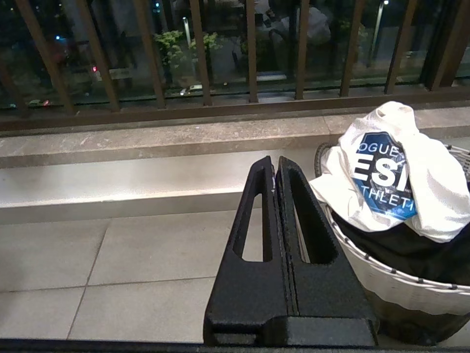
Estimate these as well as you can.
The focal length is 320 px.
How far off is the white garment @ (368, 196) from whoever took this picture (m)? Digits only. 0.527
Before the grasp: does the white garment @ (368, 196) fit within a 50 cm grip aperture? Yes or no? Yes
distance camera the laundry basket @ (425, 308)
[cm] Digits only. 51.3
